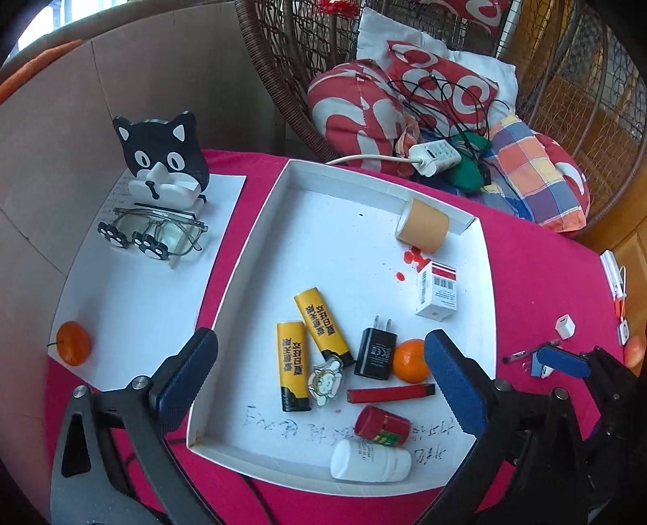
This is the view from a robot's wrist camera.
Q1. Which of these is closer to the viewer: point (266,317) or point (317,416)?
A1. point (317,416)

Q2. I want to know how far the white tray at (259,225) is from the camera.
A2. 225 mm

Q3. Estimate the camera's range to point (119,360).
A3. 170 mm

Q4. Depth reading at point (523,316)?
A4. 256 mm

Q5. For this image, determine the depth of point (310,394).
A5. 187 mm

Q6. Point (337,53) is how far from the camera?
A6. 473 mm

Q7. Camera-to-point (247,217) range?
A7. 269 mm

